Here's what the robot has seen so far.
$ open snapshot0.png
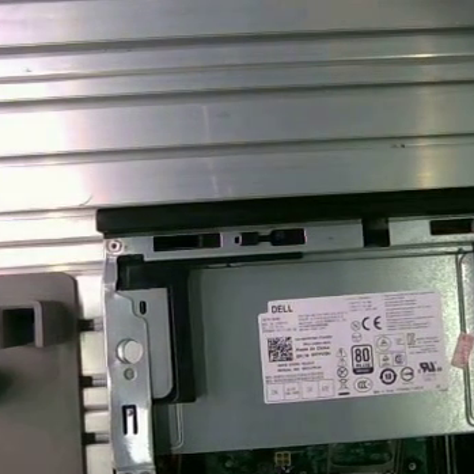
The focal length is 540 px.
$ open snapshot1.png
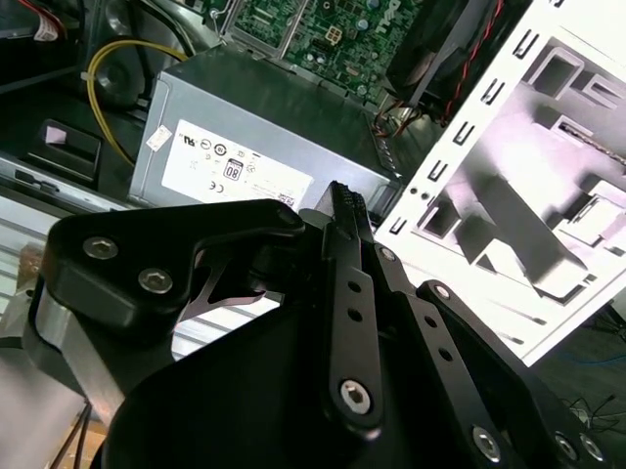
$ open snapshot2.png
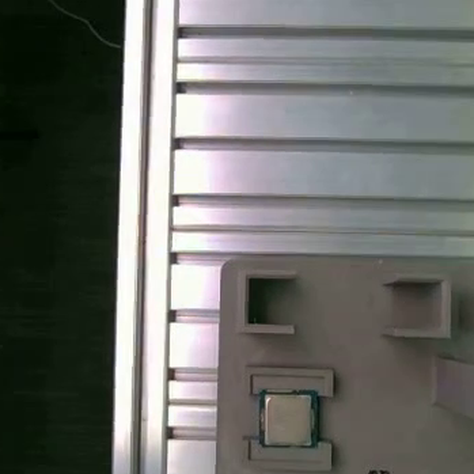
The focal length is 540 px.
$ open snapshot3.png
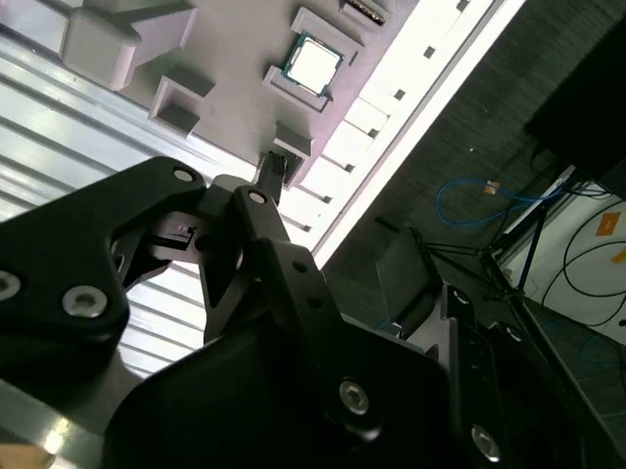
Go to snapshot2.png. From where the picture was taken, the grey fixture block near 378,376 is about 35.8 cm away.
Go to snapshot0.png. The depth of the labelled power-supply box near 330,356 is 22.4 cm.
